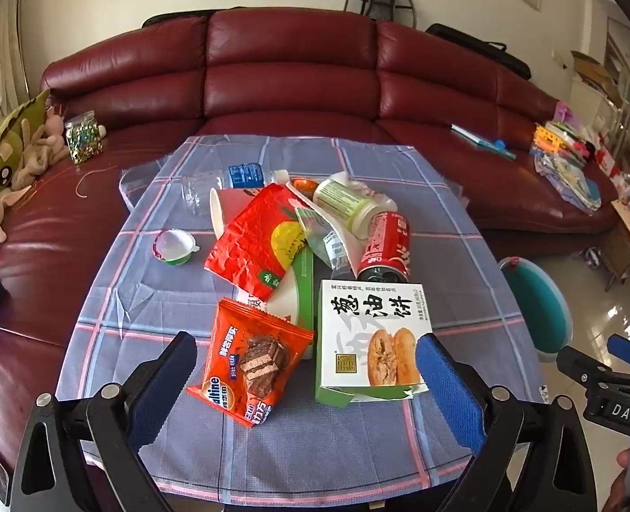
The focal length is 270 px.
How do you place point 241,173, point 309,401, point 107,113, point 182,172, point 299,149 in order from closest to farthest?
point 309,401, point 241,173, point 182,172, point 299,149, point 107,113

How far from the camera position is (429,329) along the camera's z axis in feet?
0.681

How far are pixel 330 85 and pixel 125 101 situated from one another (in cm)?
84.0

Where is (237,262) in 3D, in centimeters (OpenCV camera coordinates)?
(-7.5, 0.6, 25.2)

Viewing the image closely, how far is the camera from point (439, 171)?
0.708 meters

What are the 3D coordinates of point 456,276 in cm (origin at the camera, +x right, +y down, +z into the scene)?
(19.5, 2.7, 33.5)

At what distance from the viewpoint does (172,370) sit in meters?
0.081

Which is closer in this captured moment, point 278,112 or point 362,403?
point 362,403

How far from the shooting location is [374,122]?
1025mm

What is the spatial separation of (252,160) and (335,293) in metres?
0.382

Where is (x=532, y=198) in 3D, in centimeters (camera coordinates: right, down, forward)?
(79.5, -21.2, 73.6)

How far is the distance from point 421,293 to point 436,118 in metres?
1.119

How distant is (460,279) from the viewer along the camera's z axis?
333mm

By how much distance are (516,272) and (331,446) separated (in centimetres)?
52.4

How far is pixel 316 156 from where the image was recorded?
20.99 inches

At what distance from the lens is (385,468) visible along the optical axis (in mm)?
174

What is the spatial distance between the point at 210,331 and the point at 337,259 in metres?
0.149

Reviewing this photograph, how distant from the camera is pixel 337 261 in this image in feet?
0.896

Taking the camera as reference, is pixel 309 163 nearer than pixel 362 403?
No

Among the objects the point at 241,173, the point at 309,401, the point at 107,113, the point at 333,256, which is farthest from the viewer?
the point at 107,113

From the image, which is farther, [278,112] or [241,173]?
[278,112]

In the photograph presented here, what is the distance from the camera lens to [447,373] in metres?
0.081

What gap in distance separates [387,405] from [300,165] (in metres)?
0.431
